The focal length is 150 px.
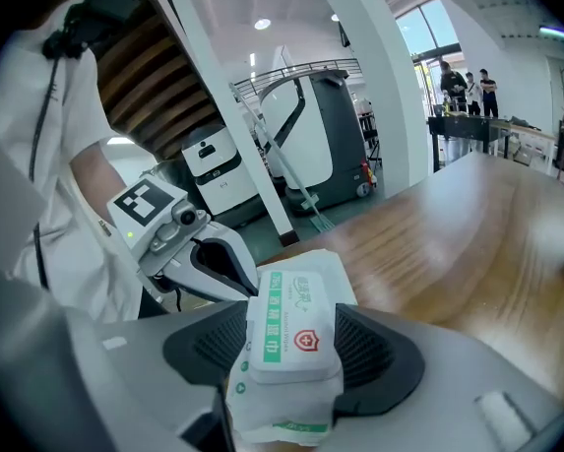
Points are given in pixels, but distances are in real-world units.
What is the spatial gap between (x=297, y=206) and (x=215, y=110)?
1.803 m

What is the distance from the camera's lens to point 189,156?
120.8 centimetres

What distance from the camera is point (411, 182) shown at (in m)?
0.696

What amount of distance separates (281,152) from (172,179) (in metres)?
1.572

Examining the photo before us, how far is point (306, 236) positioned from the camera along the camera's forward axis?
3.382ft

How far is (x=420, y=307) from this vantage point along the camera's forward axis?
10.7 cm

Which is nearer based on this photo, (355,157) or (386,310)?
(386,310)

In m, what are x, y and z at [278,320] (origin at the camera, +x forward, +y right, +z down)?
(0.095, -0.003, 0.068)

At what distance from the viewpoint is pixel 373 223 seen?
0.241 m

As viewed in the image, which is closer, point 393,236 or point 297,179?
point 393,236

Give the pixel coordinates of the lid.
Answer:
[289, 312]

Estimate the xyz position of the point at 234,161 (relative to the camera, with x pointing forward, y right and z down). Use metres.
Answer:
(1.305, -0.445, -0.608)

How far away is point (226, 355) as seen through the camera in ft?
0.217

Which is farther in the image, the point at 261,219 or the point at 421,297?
the point at 261,219

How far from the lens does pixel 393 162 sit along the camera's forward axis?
764mm

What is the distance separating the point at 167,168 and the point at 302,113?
168.0 cm

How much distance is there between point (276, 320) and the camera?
95mm

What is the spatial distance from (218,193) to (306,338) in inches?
59.72
